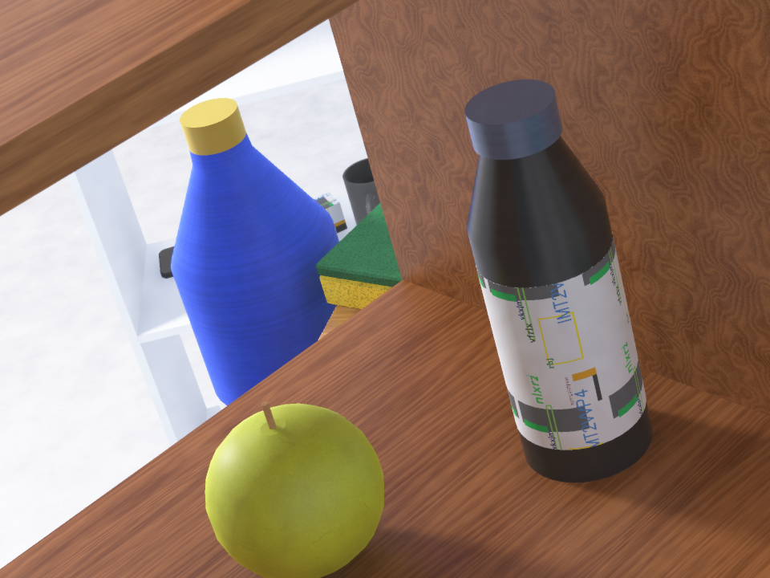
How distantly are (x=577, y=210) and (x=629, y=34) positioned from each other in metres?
0.061

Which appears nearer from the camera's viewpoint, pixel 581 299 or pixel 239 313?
pixel 581 299

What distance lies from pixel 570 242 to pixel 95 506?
0.228 meters

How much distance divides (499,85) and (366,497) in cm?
14.5

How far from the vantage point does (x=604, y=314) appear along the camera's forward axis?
1.996 ft

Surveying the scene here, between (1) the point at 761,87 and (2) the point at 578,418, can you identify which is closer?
(1) the point at 761,87

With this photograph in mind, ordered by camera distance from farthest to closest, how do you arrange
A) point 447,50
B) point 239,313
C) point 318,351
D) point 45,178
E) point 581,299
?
point 239,313 → point 318,351 → point 447,50 → point 581,299 → point 45,178

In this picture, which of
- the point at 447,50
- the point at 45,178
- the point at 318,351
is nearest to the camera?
the point at 45,178

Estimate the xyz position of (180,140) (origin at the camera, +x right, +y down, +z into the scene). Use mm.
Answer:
(-396, -287, 3495)

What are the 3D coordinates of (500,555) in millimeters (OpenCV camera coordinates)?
(40, 91, 618)

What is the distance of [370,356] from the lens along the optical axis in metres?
0.740

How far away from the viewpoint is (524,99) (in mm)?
585

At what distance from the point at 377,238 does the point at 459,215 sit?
0.178 metres

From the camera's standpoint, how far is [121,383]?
2.810 m

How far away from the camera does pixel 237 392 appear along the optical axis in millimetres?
946

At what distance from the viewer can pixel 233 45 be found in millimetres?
374

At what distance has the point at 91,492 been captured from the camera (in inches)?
101.76

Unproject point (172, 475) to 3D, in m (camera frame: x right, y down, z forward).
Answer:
(-0.083, 0.073, 0.703)

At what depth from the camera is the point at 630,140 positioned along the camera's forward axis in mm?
622

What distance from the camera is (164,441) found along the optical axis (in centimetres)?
264.7

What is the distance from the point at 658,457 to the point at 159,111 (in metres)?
0.324

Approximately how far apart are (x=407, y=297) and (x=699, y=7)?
244 mm

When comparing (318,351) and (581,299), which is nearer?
(581,299)
